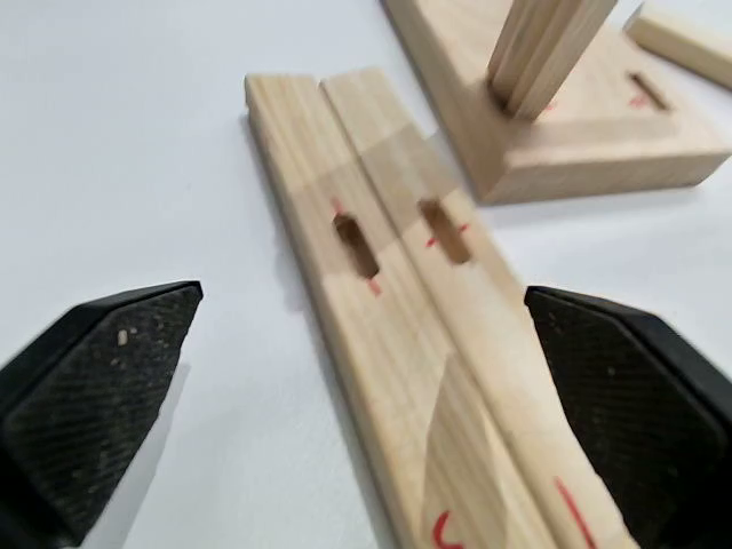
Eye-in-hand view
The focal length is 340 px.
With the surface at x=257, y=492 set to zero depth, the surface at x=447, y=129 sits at 0.097 m.
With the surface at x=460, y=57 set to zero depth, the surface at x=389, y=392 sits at -0.088 m.
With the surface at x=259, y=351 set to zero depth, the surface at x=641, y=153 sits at 0.050 m.
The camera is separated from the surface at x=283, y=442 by 0.112 m.
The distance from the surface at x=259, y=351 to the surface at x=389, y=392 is 0.050 m.
